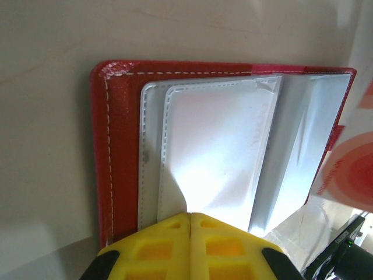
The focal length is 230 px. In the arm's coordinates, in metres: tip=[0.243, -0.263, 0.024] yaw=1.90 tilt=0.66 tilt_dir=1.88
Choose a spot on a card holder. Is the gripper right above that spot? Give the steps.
Card holder: at (119, 146)
Going straight down, the gripper lands at: (178, 213)
Error right in the picture ≈ -0.023 m
Error up in the picture ≈ 0.043 m
Picture right, in the arm's axes = (cos(yaw), sin(yaw)) = (cos(1.90), sin(1.90)) = (-0.323, 0.946)
Picture up, in the arm's axes = (-sin(yaw), cos(yaw)) = (-0.946, -0.323)
Move = error right × picture right + error up × picture up = -0.023 × (-0.323, 0.946) + 0.043 × (-0.946, -0.323) = (-0.033, -0.036) m
Target = tip + move = (0.243, -0.263) + (-0.033, -0.036) = (0.210, -0.299) m
Length of the move = √((-0.033)² + (-0.036)²) = 0.049 m
Lined up (within 0.02 m)? 0.049 ≥ 0.02, so no
